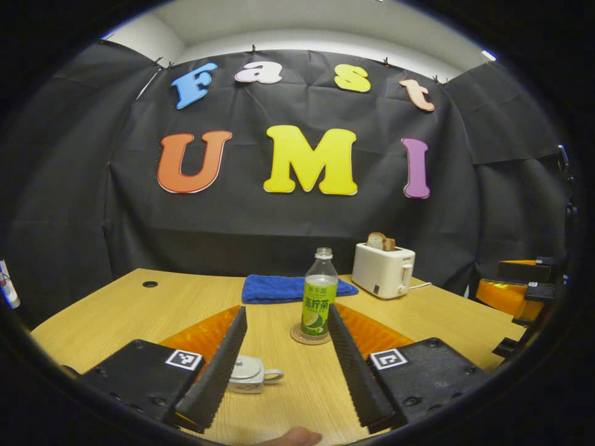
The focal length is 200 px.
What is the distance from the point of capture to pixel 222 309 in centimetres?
41.6

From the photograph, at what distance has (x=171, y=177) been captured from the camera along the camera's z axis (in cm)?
62.4

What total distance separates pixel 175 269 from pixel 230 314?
0.65 metres

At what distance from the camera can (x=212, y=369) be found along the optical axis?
0.193ft

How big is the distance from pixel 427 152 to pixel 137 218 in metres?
1.25

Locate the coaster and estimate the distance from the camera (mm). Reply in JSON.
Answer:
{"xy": [297, 336], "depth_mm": 328}

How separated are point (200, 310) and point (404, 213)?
77.7 centimetres

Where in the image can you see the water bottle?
(318, 301)

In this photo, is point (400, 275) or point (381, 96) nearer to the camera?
point (400, 275)

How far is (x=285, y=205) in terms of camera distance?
673mm

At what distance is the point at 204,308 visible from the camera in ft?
1.32

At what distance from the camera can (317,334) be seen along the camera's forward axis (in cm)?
31.2

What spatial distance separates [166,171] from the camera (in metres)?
0.62

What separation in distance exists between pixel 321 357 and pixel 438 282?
0.72 m

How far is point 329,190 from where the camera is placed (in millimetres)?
684

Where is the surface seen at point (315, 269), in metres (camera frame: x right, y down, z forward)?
(0.030, 0.084, 0.310)

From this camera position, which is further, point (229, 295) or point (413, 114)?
point (413, 114)

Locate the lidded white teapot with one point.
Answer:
(247, 374)

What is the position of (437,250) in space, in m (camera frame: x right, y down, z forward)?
(0.609, 0.129, 0.693)
